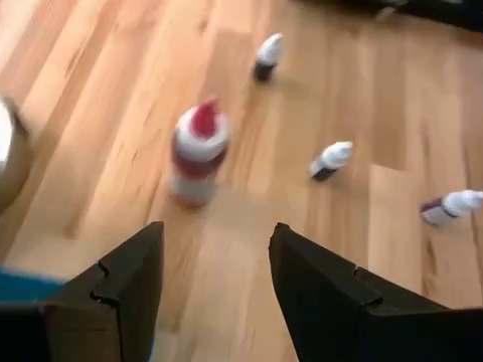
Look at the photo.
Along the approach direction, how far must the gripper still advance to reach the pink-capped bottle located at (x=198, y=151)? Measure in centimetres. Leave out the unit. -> 7.8
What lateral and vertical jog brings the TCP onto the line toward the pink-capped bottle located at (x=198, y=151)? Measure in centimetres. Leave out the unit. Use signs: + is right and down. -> -0.8, -1.1
